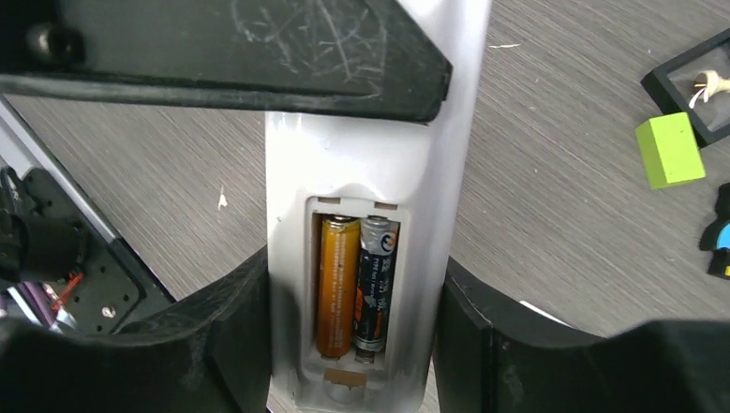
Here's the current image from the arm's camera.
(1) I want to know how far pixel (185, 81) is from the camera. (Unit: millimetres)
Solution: 76
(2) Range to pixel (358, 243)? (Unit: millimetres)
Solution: 106
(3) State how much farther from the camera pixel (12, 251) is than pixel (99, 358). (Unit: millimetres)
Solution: 267
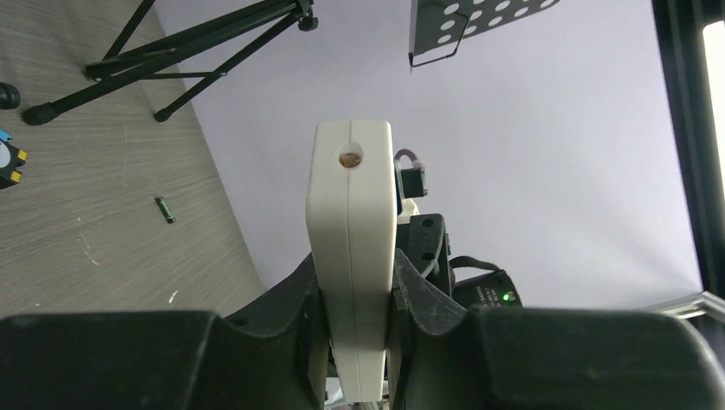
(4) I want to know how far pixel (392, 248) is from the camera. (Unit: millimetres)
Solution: 86
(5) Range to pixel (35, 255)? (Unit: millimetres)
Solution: 344
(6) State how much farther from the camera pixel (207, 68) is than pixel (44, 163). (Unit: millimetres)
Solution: 363
